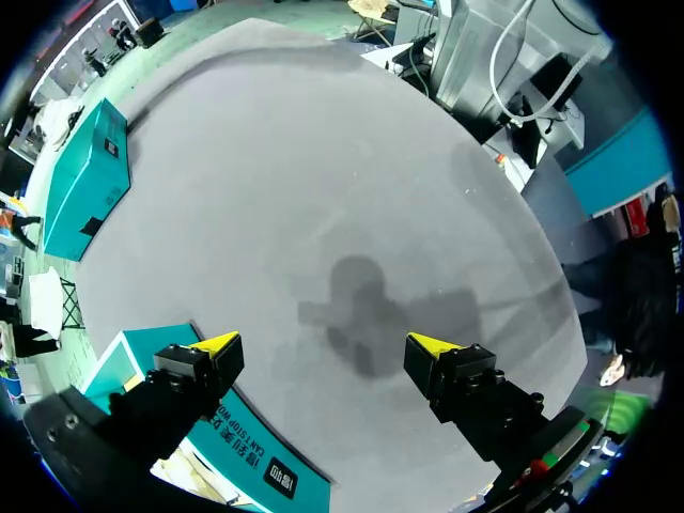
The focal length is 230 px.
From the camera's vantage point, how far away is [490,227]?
0.31 m

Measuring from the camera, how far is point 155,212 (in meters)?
0.33

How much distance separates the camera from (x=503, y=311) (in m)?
0.29

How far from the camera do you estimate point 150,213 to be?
325 mm

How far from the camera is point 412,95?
14.26 inches

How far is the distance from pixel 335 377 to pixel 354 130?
0.39 metres

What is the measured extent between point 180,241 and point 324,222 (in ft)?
0.80

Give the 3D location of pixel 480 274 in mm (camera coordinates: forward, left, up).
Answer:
(298, -225, -28)

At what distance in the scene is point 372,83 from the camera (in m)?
0.37

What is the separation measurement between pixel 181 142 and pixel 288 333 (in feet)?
1.44

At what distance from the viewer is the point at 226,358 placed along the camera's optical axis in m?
0.08

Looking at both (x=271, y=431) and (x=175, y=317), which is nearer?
(x=271, y=431)

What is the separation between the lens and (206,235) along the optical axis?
315mm

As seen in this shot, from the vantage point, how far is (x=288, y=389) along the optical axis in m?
0.27

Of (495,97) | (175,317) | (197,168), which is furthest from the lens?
(495,97)

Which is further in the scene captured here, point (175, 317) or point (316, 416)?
point (175, 317)

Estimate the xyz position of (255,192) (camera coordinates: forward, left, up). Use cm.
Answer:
(32.5, 12.2, 9.8)

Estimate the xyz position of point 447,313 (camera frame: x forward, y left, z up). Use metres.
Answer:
(0.289, -0.161, -0.082)

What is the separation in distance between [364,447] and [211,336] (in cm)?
29.2

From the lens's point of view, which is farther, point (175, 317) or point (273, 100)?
point (273, 100)

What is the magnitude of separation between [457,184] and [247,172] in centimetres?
34.8

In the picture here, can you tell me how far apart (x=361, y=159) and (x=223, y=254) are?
0.26 meters

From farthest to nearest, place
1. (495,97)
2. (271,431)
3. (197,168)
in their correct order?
1. (495,97)
2. (197,168)
3. (271,431)
